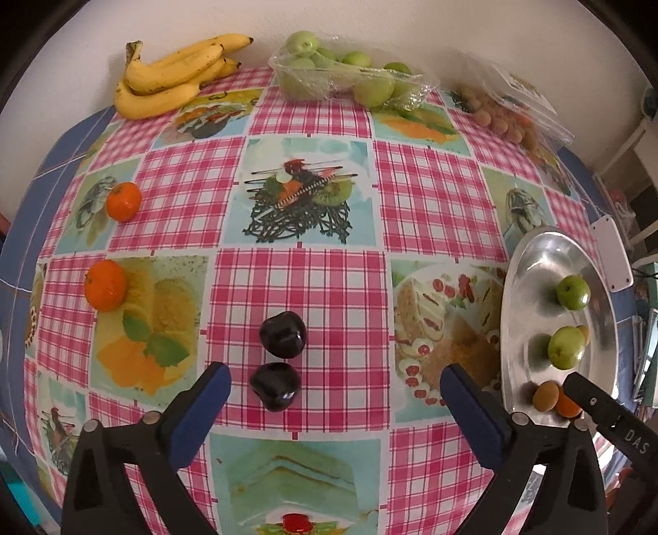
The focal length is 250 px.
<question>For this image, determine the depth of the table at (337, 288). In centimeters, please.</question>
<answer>16.6 centimeters</answer>
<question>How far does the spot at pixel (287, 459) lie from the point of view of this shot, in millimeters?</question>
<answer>130 millimeters</answer>
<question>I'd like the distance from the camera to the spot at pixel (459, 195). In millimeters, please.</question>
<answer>202 millimeters</answer>
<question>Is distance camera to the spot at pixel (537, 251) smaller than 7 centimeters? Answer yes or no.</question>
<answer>no</answer>
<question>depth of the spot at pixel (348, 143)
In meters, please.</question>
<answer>0.206 meters</answer>
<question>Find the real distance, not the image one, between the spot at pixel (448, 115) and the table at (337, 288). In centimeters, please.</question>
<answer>28.7 centimeters</answer>
